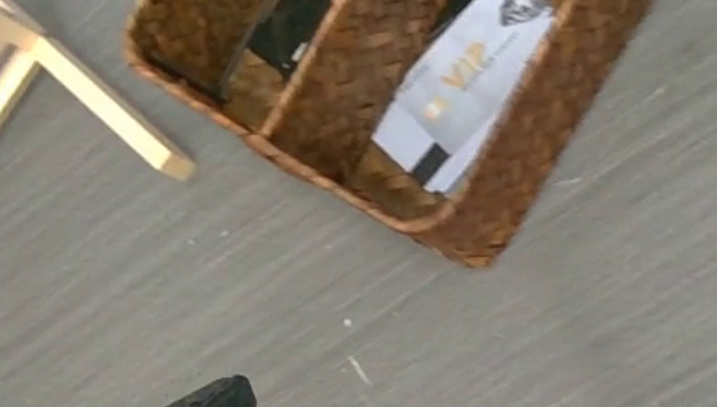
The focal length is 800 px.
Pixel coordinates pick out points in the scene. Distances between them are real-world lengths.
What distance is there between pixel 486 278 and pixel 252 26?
7.04 inches

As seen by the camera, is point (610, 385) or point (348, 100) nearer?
point (610, 385)

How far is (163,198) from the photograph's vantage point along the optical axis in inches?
18.72

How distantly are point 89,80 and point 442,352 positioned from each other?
258 mm

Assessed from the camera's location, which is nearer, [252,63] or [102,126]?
[252,63]

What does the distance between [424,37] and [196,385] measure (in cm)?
21.6

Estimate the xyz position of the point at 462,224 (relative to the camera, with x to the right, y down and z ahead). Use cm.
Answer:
(4.3, 0.9, 32.5)

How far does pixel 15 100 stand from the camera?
53.9 centimetres

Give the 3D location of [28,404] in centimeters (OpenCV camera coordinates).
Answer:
(-18.6, 11.7, 48.4)

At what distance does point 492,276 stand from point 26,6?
1.174 ft

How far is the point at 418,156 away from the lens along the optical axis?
0.385 meters

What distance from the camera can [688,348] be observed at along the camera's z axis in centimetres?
33.1

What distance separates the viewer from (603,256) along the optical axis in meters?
0.357

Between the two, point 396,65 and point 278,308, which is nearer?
point 396,65

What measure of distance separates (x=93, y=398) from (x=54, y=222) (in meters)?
0.109

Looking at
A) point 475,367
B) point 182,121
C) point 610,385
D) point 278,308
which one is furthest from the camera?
point 182,121

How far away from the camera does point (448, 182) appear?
379 millimetres

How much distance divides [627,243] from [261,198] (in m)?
0.197

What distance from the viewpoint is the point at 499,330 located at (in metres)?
0.370

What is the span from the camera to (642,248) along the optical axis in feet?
1.147

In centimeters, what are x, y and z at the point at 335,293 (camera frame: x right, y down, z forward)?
(-1.0, 4.6, 41.3)

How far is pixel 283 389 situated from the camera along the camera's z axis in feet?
1.357

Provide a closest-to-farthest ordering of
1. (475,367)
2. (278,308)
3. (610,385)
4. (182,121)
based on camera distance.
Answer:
(610,385) < (475,367) < (278,308) < (182,121)
